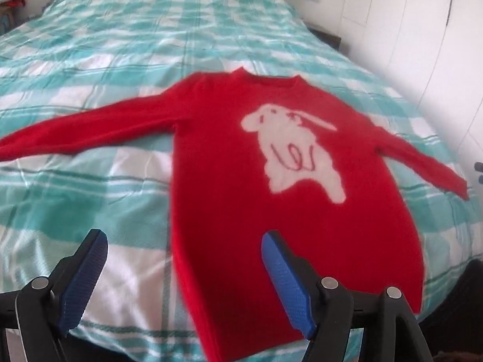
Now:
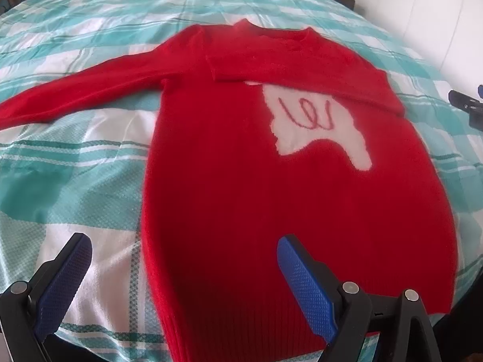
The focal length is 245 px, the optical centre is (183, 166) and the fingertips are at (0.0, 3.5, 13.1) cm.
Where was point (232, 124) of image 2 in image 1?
[234, 166]
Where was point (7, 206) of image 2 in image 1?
[46, 228]
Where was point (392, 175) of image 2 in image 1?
[364, 205]
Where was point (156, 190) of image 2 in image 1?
[179, 218]
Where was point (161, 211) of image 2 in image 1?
[185, 234]
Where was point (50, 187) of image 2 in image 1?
[84, 213]
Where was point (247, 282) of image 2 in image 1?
[251, 286]
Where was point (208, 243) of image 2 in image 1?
[221, 258]
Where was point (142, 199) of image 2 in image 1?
[169, 225]
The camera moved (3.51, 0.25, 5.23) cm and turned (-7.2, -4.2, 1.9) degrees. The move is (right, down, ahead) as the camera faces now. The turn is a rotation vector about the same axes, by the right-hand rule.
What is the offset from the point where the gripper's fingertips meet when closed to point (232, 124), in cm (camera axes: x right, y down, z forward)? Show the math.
Same point in image 1: (234, 166)
Lens distortion: small
Corrected for the turn = (234, 166) rotated by (7.2, 4.2, -1.9) degrees = (253, 133)
Parallax in x = 253 - 232 = 21 px
Pixels from centre = 253 - 183 = 70 px
Depth = (focal length · move right - pixels from centre · move ahead) / parallax = (245 · 3.51 - 70 · 5.23) / 21 = (859.95 - 366.1) / 21 = 493.85 / 21 = 23.5 cm
Right of the camera = (x - centre x) · depth / focal length = (232 - 183) · 23.5 / 245 = 4.7 cm
Down from the camera = (y - centre y) · depth / focal length = (124 - 166) · 23.5 / 245 = -4.0 cm
Offset = (right, down, depth) - fingertips = (4.7, -4.0, 23.5) - (0.0, 3.5, 13.1) = (4.7, -7.5, 10.4) cm
Is that point where the fingertips would close? no
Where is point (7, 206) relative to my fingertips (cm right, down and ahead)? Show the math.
Same point in image 1: (46, 228)
Lens distortion: too large to triangulate
Estimated depth ≈ 16.9 cm
Right of the camera ≈ -15.1 cm
Down from the camera ≈ 3.4 cm
Offset = (right, down, depth) - fingertips = (-15.1, 3.4, 16.9) - (0.0, 3.5, 13.1) = (-15.1, -0.1, 3.8) cm
Is that point where the fingertips would close? no
